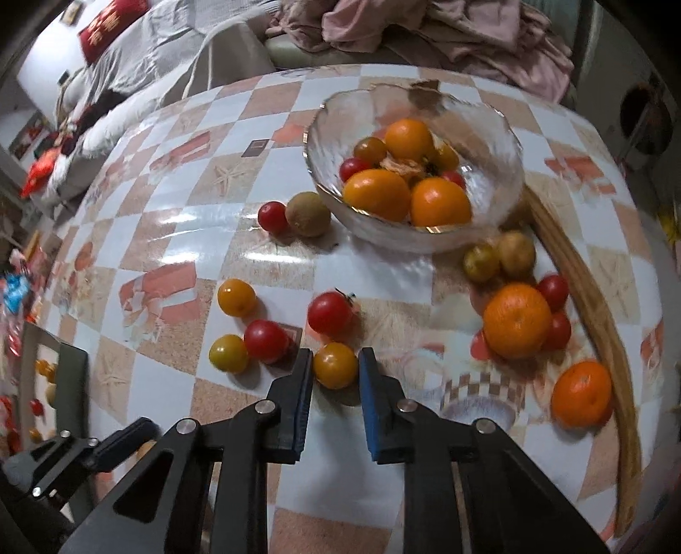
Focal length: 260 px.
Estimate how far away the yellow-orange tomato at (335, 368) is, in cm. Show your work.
Physical span ≈ 2.3 cm
Endpoints: (332, 390), (339, 342)
Span in the image = √((339 − 332)² + (390 − 342)²) = 49 px
Distance = focal length × physical span / span in the image = 260 × 2.3 / 49 = 12.2 cm
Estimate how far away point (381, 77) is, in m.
0.213
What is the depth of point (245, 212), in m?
0.176
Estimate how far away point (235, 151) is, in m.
0.208
